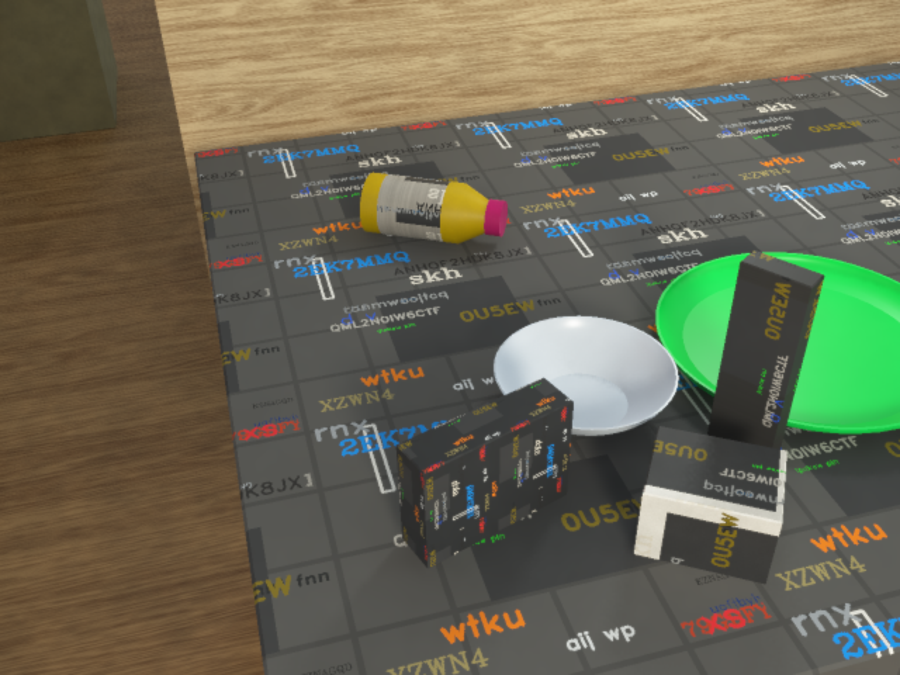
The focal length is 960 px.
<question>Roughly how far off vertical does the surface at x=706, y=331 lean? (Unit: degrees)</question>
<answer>90 degrees.</answer>
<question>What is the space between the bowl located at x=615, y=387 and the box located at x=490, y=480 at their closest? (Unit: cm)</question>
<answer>0.6cm.</answer>
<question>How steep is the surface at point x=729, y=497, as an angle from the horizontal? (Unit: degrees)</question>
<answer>0 degrees.</answer>
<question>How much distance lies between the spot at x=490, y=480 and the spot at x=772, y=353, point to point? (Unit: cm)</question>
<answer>18.0cm.</answer>
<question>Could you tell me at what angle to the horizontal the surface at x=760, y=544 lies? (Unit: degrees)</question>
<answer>90 degrees.</answer>
